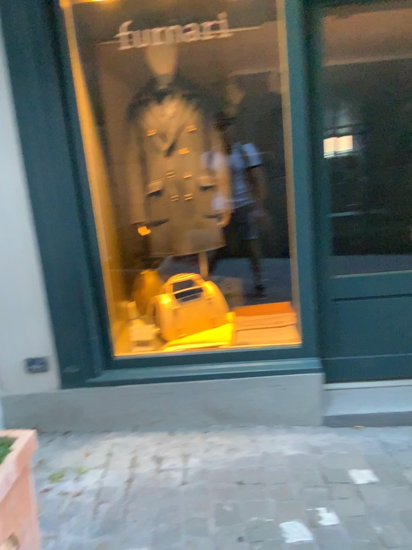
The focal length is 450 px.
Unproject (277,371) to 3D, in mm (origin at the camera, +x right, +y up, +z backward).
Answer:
(344, -492, -2178)

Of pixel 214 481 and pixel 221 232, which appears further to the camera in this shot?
pixel 221 232

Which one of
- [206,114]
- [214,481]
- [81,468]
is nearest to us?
[214,481]

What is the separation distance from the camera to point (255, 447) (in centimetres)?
204

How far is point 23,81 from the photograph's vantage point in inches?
77.5

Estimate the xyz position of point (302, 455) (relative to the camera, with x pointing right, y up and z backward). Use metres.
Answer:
(0.42, -0.80, -1.96)

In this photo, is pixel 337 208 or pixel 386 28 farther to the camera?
pixel 386 28

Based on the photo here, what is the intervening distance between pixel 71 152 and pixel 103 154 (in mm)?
566

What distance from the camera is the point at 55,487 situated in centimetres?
183

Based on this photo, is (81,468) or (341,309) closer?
(81,468)

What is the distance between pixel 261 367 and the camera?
2.20m

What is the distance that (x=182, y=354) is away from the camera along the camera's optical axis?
2.27 m

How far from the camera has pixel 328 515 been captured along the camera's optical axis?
160 cm

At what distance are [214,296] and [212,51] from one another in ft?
6.10

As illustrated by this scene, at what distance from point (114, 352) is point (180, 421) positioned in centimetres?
53

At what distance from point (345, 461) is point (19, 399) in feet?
5.04

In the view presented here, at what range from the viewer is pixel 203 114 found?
250cm

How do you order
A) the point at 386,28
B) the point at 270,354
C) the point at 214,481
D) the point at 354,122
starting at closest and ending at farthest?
the point at 214,481 → the point at 354,122 → the point at 270,354 → the point at 386,28

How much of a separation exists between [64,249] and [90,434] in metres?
0.92

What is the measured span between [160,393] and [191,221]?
0.96 m

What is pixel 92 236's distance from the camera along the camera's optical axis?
85.4 inches

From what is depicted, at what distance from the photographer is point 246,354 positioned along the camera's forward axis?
88.9 inches

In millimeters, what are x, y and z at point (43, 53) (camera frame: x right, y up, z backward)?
(-708, 938, -1980)
